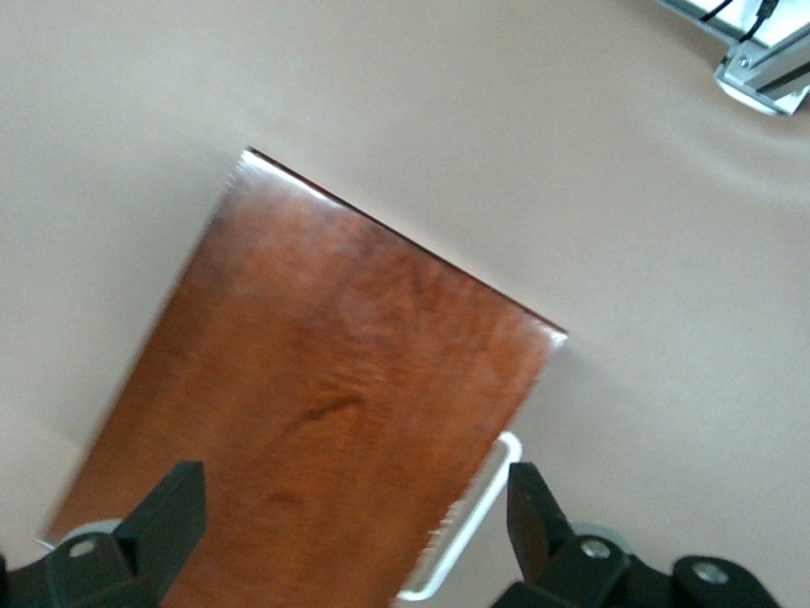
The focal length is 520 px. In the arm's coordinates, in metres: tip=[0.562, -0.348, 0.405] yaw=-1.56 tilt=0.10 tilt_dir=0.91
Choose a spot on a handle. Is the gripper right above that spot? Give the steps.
Handle: pixel (470, 527)
Going straight down, the gripper lands at: (395, 374)
Offset right in the image: about 0.056 m
Offset up in the image: about -0.140 m
Image right, in the arm's axes = (cos(yaw), sin(yaw)) = (cos(-1.56), sin(-1.56)) = (0.011, -1.000)
Image up, in the arm's axes = (-sin(yaw), cos(yaw)) = (1.000, 0.011)
Move = offset right * image right + offset up * image up = 0.056 * (0.011, -1.000) + (-0.140) * (1.000, 0.011) = (-0.139, -0.058) m
New position = tip + move = (0.562, -0.348) + (-0.139, -0.058) = (0.423, -0.406) m
Distance to move = sqrt((-0.139)^2 + (-0.058)^2) = 0.151 m
Lined up (within 0.02 m)? 0.151 >= 0.02, so no
